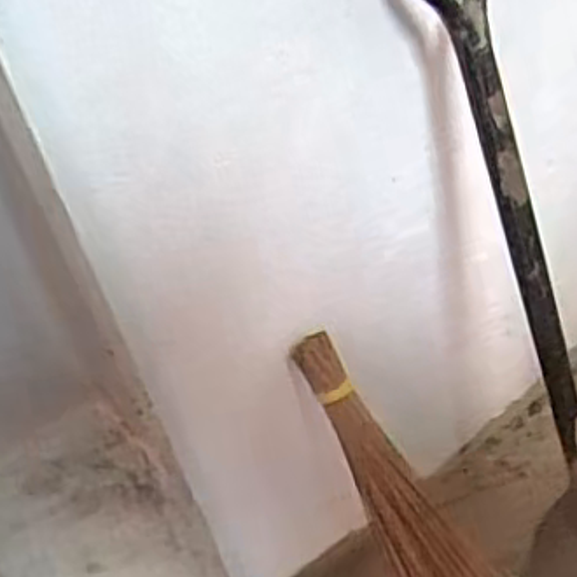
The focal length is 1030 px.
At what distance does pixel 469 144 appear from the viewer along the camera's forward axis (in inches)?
47.54

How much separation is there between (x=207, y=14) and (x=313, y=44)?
151 mm

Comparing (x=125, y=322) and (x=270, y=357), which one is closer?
(x=125, y=322)

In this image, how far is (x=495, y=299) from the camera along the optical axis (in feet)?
4.543

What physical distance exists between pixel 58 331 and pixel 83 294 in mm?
43

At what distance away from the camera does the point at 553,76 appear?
4.063 ft

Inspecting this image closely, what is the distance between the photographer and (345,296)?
1.174 meters

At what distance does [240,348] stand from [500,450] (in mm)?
604

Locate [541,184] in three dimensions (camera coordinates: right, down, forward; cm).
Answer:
(32.6, -13.3, 133.6)

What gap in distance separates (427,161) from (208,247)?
1.004 ft

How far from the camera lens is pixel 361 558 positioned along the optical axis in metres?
1.420

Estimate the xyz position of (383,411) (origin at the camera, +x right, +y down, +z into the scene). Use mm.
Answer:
(130, 168, 1388)

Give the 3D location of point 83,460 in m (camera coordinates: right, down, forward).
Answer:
(-0.210, 0.177, 1.048)

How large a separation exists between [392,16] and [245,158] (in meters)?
0.205

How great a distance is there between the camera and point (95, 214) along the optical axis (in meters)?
0.892

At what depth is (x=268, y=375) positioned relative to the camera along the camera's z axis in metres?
1.109

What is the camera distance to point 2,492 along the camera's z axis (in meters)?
1.028

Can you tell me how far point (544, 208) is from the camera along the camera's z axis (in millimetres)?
1379

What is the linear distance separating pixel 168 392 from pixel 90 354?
0.313 ft
